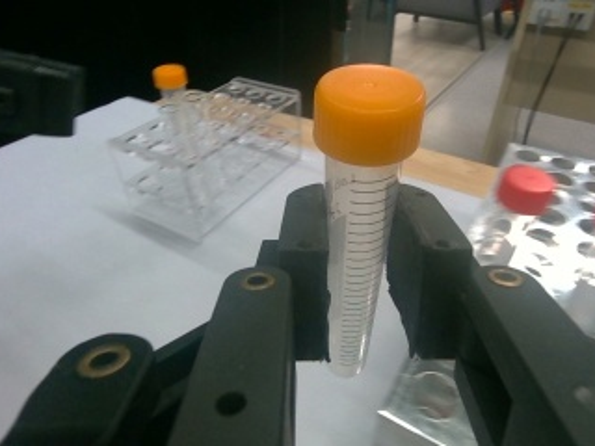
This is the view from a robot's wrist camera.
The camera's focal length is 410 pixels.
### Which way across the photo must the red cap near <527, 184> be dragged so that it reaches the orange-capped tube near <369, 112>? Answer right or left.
Left

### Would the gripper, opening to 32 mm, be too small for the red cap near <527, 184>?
No

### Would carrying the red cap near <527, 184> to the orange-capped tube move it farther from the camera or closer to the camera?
Closer

